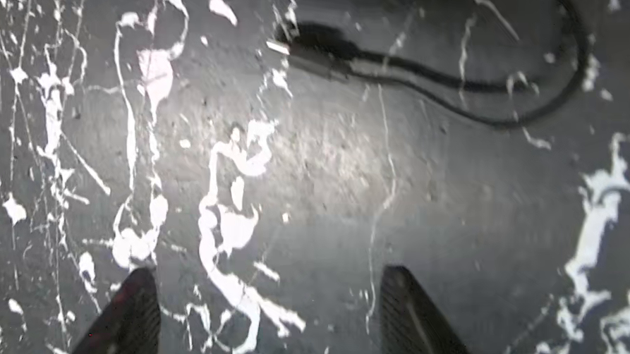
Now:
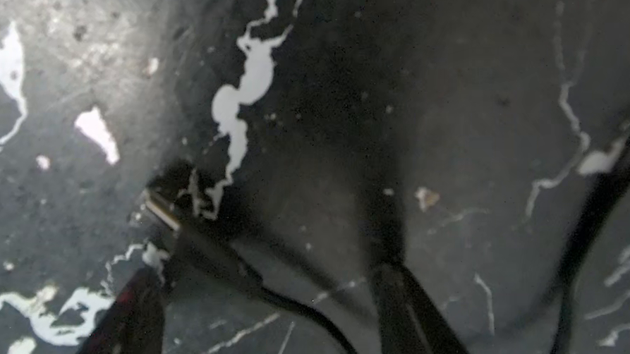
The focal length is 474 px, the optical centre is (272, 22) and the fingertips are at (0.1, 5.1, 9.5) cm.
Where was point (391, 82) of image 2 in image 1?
out of view
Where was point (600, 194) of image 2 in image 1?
out of view
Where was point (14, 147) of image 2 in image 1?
[189, 39]
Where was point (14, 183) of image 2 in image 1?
[196, 62]
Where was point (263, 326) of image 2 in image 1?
[364, 103]
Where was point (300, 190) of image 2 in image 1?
out of view
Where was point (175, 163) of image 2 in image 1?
[264, 7]
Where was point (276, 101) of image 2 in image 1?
out of view
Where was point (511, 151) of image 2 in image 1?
out of view
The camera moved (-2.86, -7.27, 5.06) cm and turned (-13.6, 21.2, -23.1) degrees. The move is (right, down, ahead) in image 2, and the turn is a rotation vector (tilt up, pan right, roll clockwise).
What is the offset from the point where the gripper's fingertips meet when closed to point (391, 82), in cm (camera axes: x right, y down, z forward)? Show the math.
In image 1: out of view, so can't triangulate
Depth: about 7.6 cm
Right of the camera = (x - centre x) * depth / focal length = (391 - 272) * 7.6 / 474 = 1.9 cm
Down from the camera = (y - centre y) * depth / focal length = (82 - 22) * 7.6 / 474 = 1.0 cm
From the fingertips = (right, down, depth) - fingertips = (1.9, 1.0, 7.6) - (0.1, 5.1, 9.5) = (1.8, -4.1, -1.9) cm
Between the fingers? no
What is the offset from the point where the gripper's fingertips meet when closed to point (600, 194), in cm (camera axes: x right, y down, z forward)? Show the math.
In image 1: out of view, so can't triangulate
Depth: about 8.4 cm
Right of the camera: about 5.8 cm
Down from the camera: about 2.8 cm
From the fingertips = (right, down, depth) - fingertips = (5.8, 2.8, 8.4) - (0.1, 5.1, 9.5) = (5.7, -2.3, -1.1) cm
Between the fingers? no
